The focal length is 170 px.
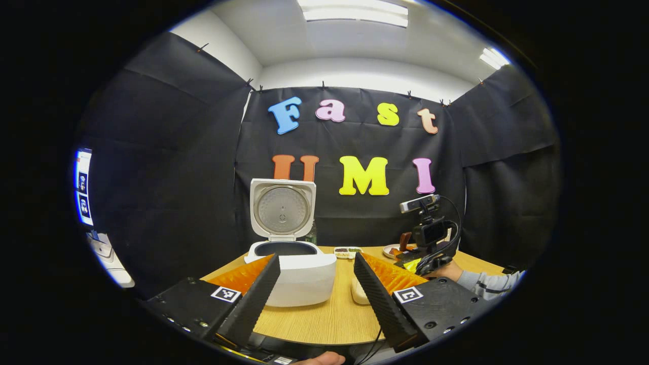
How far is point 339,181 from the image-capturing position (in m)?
1.137

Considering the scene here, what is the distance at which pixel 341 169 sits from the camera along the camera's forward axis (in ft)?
3.780

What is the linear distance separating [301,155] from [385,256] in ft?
3.108

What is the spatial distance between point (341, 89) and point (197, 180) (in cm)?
145.6

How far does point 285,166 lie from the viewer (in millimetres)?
1181

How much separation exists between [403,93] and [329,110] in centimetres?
84.4

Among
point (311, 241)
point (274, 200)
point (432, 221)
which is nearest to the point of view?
point (432, 221)

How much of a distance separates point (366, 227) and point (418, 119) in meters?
1.151

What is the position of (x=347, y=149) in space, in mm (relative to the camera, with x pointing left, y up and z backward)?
(-172, 294, -1178)

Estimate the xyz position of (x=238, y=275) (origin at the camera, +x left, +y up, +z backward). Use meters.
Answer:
(0.065, -0.078, -0.092)

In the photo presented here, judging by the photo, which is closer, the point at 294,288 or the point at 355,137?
the point at 294,288

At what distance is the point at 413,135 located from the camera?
1147 millimetres

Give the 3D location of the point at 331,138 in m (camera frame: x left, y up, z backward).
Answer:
(-0.056, 0.405, -1.201)

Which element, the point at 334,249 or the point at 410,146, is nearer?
the point at 334,249

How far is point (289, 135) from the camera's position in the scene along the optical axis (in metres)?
1.219

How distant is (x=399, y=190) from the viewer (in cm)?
107.8

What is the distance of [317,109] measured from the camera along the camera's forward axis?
4.071 feet

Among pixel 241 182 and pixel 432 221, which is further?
pixel 241 182

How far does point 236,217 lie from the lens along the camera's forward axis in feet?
3.686

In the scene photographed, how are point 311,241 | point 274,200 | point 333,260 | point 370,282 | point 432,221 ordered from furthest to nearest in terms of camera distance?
1. point 311,241
2. point 274,200
3. point 333,260
4. point 432,221
5. point 370,282

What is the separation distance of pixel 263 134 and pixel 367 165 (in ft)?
2.893

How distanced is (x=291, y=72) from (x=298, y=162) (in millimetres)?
1339

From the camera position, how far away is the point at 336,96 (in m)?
1.261
